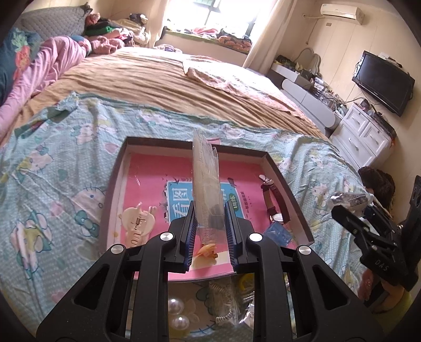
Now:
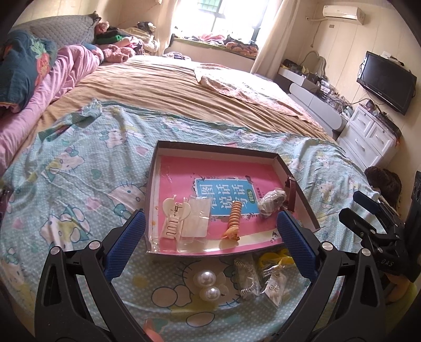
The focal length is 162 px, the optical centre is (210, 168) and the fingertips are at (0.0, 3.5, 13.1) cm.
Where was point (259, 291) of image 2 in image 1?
[237, 319]
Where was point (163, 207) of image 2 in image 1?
[124, 218]
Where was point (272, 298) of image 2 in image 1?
[252, 327]
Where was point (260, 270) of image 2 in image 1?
[240, 294]
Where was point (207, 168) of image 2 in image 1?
[183, 168]
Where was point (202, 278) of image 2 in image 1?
[168, 305]
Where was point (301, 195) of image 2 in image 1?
[293, 200]
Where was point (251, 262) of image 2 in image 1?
[229, 285]
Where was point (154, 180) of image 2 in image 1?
[120, 183]
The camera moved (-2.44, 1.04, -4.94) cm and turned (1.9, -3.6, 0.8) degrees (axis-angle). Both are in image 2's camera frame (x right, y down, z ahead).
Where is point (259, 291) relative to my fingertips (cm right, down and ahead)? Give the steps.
Same point in image 1: (237, 319)
Lens distortion: too large to triangulate
Estimated depth ≈ 16.3 cm
Right of the camera ≈ 6.6 cm
Down from the camera ≈ 16.5 cm
From the fingertips = (right, down, depth) − fingertips = (6.6, 16.5, 16.3) − (0.0, 3.5, 13.1) = (6.6, 13.0, 3.2) cm
Would closing now pinch that exact spot? no
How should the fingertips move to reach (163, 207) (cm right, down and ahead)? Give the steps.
Same point in image 1: (124, 218)
Lens distortion: too large to triangulate
Estimated depth ≈ 20.9 cm
Right of the camera ≈ -6.3 cm
Down from the camera ≈ 5.3 cm
From the fingertips = (right, down, depth) − fingertips = (-6.3, 5.3, 20.9) − (0.0, 3.5, 13.1) = (-6.3, 1.8, 7.8) cm
Would closing now pinch that exact spot? no
